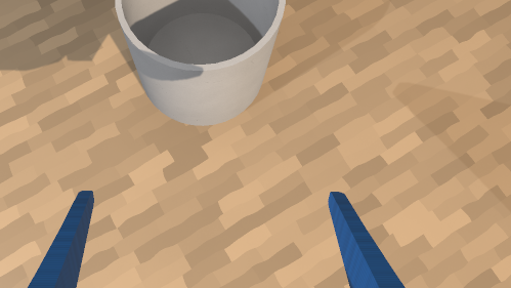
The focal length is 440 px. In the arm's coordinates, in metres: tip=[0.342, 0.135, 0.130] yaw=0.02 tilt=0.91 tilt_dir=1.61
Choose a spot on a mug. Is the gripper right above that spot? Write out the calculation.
Mug: at (201, 18)
Spot straight below the gripper: (209, 230)
Error right in the picture: about -0.004 m
Error up in the picture: about 0.135 m
Picture right, in the arm's axes = (cos(yaw), sin(yaw)) = (cos(0.02), sin(0.02)) = (1.000, 0.020)
Picture up, in the arm's axes = (-sin(yaw), cos(yaw)) = (-0.020, 1.000)
Move = error right * picture right + error up * picture up = -0.004 * (1.000, 0.020) + 0.135 * (-0.020, 1.000) = (-0.007, 0.135) m
Target = tip + move = (0.342, 0.135) + (-0.007, 0.135) = (0.335, 0.270) m
Distance to move = sqrt((-0.007)^2 + 0.135^2) = 0.135 m
Lined up (within 0.02 m)? 0.135 >= 0.02, so no
